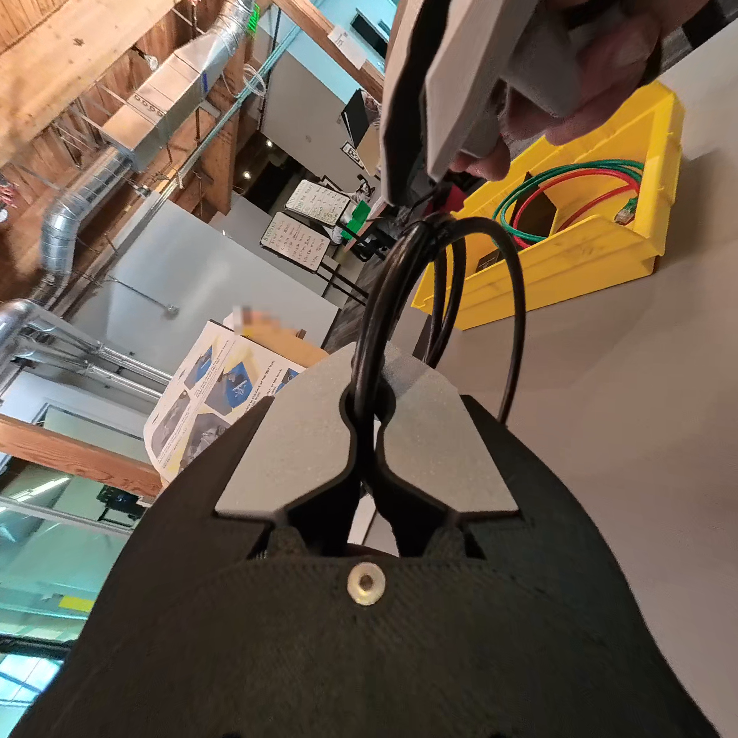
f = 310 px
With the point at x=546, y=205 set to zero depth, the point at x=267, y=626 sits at -0.412 m.
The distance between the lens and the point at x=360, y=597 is 0.050 m.
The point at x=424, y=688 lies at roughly 0.039 m from the camera.
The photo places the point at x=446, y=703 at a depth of 0.038 m.
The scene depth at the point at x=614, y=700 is 0.038 m.
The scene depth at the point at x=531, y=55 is 0.102 m.
